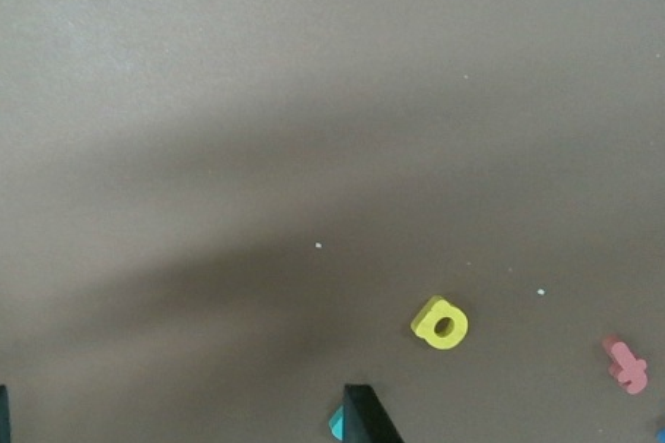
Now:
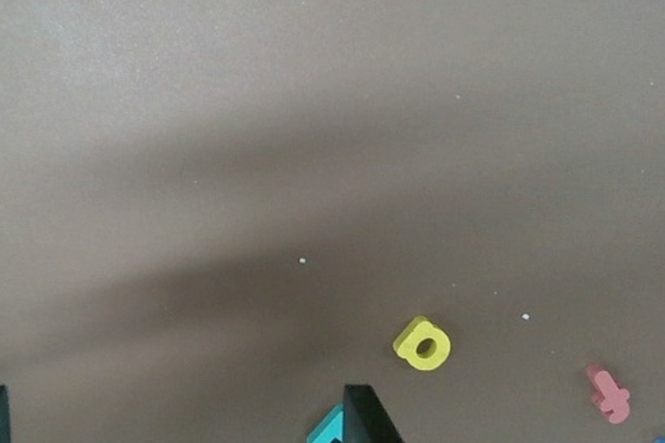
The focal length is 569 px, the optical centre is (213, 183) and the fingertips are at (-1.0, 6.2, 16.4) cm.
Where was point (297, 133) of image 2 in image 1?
[308, 120]
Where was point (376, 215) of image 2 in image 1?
[388, 198]
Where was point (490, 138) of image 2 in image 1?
[499, 116]
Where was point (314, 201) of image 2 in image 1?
[326, 186]
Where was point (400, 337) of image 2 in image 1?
[418, 317]
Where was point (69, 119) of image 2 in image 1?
[82, 115]
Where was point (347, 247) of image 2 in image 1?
[360, 231]
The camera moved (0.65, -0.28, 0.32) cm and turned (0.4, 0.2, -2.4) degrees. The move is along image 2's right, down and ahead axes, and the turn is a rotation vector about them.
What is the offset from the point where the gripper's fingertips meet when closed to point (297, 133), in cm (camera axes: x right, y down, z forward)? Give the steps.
Same point in image 1: (308, 120)
Lens distortion: small, but the point shifts too little to triangulate reliably
Depth ≈ 27.8 cm
Right of the camera = (x - centre x) · depth / focal length = (297 - 213) · 27.8 / 569 = 4.1 cm
Down from the camera = (y - centre y) · depth / focal length = (133 - 183) · 27.8 / 569 = -2.4 cm
From the fingertips = (right, down, depth) - fingertips = (4.1, -2.4, 27.8) - (-1.0, 6.2, 16.4) = (5.1, -8.6, 11.4) cm
If I closed now, would that point be between the fingertips? no
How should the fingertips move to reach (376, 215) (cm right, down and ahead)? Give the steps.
Same point in image 1: (388, 198)
Lens distortion: small, but the point shifts too little to triangulate reliably
Depth ≈ 28.6 cm
Right of the camera = (x - centre x) · depth / focal length = (376 - 213) · 28.6 / 569 = 8.2 cm
Down from the camera = (y - centre y) · depth / focal length = (215 - 183) · 28.6 / 569 = 1.6 cm
From the fingertips = (right, down, depth) - fingertips = (8.2, 1.6, 28.6) - (-1.0, 6.2, 16.4) = (9.2, -4.6, 12.2) cm
If I closed now, would that point be between the fingertips? no
